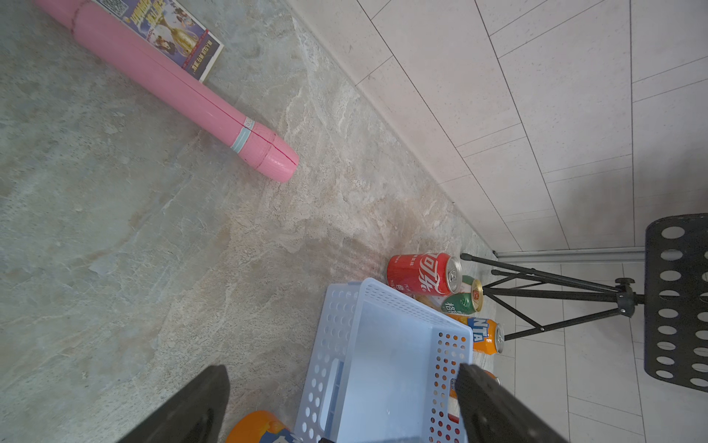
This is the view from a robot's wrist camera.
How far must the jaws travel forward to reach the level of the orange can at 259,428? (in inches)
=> 2.9 inches
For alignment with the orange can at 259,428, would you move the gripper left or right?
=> left
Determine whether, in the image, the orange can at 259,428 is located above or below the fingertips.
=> below
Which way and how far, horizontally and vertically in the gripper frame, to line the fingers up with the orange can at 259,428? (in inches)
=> left by 3.3 inches, down by 7.2 inches
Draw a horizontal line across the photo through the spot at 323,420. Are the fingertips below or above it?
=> above
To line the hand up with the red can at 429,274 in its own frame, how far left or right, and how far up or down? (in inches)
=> right by 5.1 inches, down by 5.3 inches
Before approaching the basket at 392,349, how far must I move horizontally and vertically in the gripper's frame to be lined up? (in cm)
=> right by 8.4 centimeters, down by 27.4 centimeters
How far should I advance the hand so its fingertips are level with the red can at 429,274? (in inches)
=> 9.6 inches
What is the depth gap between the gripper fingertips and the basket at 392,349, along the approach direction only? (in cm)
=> 23.3 centimeters
